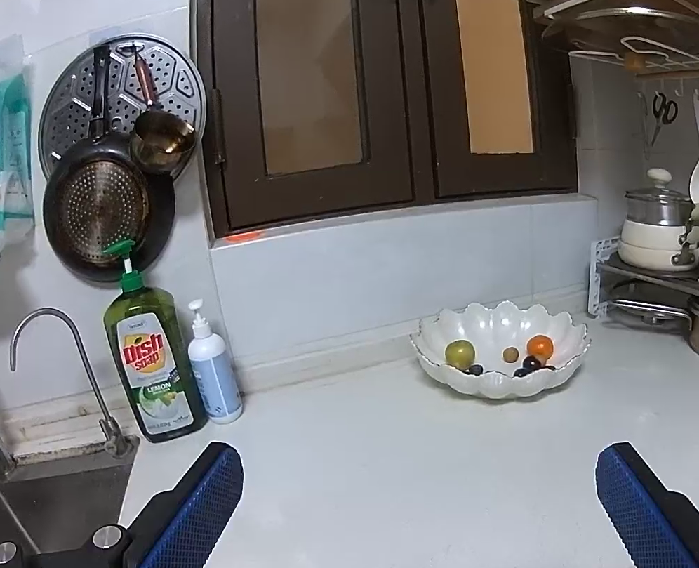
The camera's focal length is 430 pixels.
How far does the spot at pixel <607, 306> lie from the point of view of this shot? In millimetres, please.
803 mm
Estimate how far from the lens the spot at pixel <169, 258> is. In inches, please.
25.5 in
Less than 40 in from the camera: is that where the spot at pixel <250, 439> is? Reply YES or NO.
YES
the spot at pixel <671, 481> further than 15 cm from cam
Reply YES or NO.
YES
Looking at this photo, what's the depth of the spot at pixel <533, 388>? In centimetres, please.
53.0 cm
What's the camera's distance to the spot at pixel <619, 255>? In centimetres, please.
73.4 cm
